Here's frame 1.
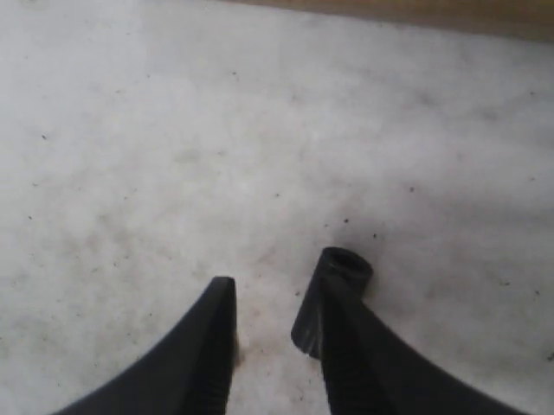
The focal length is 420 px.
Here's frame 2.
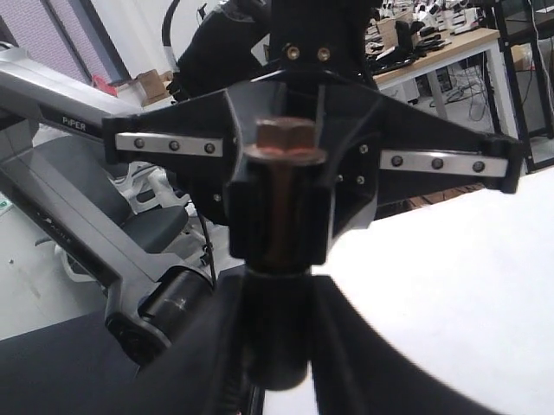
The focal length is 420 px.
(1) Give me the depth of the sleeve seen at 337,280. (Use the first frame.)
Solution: Around 11.2 centimeters.
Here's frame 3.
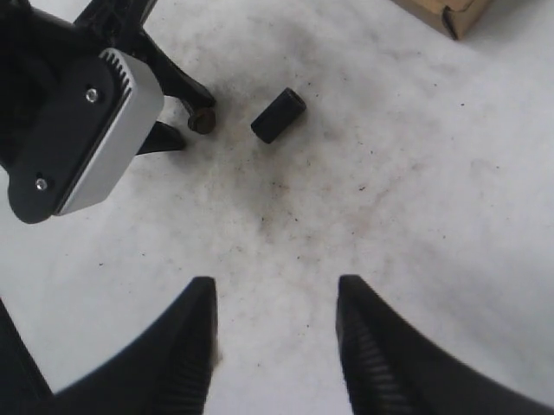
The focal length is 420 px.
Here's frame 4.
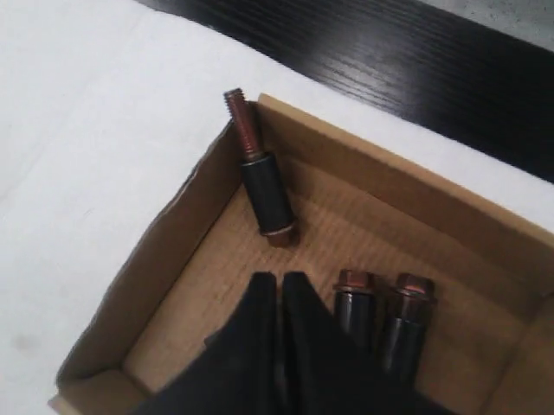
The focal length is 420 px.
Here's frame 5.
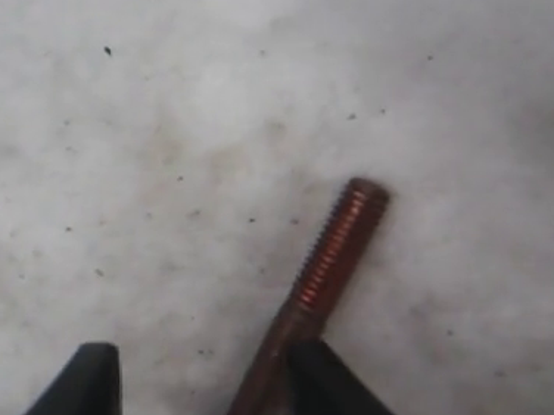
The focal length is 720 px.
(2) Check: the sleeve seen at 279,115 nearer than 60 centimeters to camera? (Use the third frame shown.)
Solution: yes
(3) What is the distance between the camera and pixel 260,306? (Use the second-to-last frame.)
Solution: About 9.5 centimeters from the camera.
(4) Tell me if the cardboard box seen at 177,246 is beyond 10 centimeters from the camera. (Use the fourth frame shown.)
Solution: yes
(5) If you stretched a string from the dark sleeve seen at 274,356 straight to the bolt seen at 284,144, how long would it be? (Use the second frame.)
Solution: approx 5.5 centimeters
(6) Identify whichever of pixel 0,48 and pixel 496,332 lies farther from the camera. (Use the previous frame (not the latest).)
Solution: Pixel 0,48 is deeper.
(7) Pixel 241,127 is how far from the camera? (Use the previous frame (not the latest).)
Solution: Around 20.4 centimeters.
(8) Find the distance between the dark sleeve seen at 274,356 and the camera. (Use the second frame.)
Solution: About 10.9 centimeters from the camera.
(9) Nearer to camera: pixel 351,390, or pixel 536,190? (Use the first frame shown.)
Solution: I'd say pixel 351,390.
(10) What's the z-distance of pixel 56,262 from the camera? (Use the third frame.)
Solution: Its depth is about 37.4 centimeters.
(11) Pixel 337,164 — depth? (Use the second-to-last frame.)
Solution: It's about 20.9 centimeters away.
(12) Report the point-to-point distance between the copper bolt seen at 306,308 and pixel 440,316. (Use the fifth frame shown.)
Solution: Around 2.9 centimeters.
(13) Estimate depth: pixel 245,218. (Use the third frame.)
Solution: The depth is 28.6 centimeters.
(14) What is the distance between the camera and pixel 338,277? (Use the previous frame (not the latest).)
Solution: Pixel 338,277 sits about 21.1 centimeters away.
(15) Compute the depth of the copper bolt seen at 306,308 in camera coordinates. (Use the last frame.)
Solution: 14.5 centimeters or so.
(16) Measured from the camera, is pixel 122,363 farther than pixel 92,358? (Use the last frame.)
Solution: yes
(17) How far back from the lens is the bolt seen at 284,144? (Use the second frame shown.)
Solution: Somewhere near 9.4 centimeters.
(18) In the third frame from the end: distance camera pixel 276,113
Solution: Maybe 26.2 centimeters.
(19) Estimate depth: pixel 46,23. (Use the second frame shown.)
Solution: I'd estimate 319.8 centimeters.
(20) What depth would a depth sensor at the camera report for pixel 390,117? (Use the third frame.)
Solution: That's 24.4 centimeters.
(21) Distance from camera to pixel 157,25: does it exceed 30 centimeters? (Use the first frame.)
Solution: no
